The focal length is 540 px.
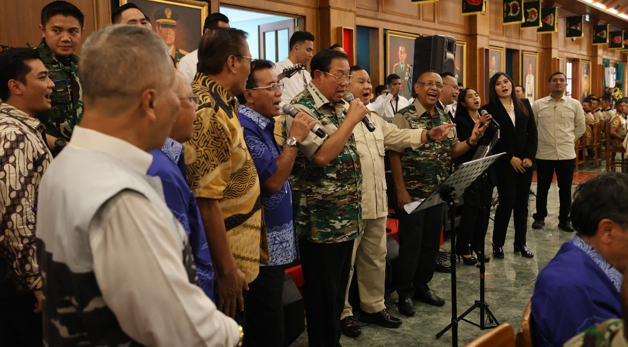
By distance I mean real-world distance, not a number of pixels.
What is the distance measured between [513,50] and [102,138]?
13458 mm

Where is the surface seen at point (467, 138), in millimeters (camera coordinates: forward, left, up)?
(4289, -1224, 277)

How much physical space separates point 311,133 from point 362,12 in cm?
628

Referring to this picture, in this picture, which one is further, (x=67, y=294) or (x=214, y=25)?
(x=214, y=25)

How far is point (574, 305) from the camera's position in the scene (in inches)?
53.4

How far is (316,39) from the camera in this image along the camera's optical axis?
7.42 m

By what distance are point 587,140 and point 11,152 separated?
10.9 meters

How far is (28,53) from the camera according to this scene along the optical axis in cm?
219

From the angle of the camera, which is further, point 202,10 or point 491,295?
point 202,10

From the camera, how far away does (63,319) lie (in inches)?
35.8

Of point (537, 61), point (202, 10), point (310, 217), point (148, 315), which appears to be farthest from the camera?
point (537, 61)

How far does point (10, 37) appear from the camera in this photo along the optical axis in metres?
4.09

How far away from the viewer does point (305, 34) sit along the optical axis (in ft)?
15.4

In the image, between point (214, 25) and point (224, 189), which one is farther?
point (214, 25)

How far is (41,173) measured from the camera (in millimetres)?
1967

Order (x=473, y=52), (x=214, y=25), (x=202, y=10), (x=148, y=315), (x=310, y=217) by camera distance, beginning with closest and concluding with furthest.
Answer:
(x=148, y=315) < (x=310, y=217) < (x=214, y=25) < (x=202, y=10) < (x=473, y=52)

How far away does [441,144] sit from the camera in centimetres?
358

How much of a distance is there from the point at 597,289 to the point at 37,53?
223 centimetres

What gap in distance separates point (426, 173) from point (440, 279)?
1.06 metres

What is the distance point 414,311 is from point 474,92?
1.91m

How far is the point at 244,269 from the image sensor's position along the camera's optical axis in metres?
1.93

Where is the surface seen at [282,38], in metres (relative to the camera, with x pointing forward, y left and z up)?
(7.75, 0.46, 1.95)

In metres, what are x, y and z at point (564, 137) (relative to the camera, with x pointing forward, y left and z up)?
(5.45, -2.55, 0.37)
